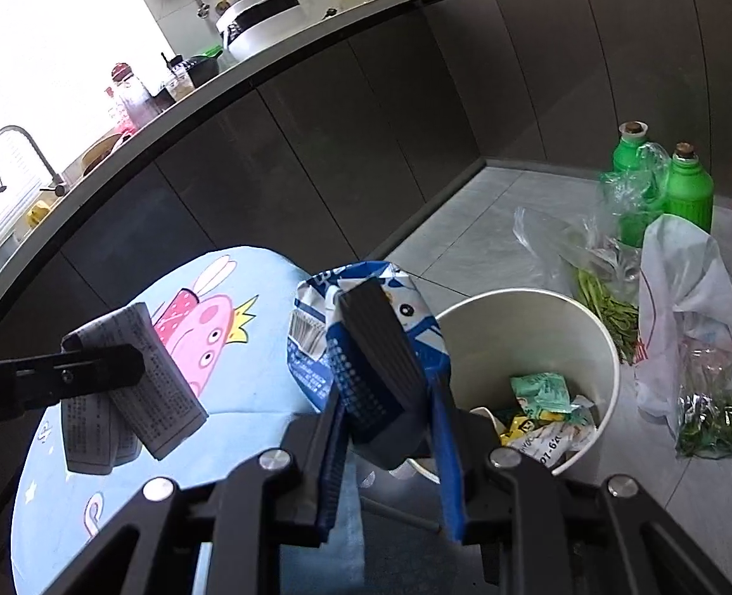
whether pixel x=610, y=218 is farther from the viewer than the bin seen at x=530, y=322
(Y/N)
Y

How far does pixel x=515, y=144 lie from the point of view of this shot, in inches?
roughly 51.4 in

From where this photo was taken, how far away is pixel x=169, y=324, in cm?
roughly 43.4 cm

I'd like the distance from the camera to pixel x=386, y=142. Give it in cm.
roughly 122.3 cm

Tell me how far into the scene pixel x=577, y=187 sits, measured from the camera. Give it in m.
roughly 1.150 m

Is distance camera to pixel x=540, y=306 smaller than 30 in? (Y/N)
Y

